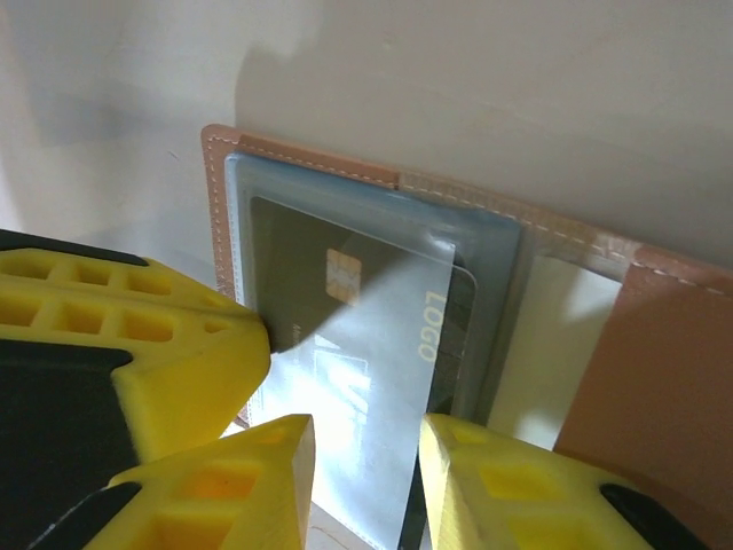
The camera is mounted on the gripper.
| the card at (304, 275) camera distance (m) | 0.102 |
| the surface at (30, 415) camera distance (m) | 0.073 |
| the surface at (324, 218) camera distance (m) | 0.093 |
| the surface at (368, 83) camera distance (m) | 0.086 |
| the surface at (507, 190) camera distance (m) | 0.077 |
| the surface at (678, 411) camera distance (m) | 0.068 |
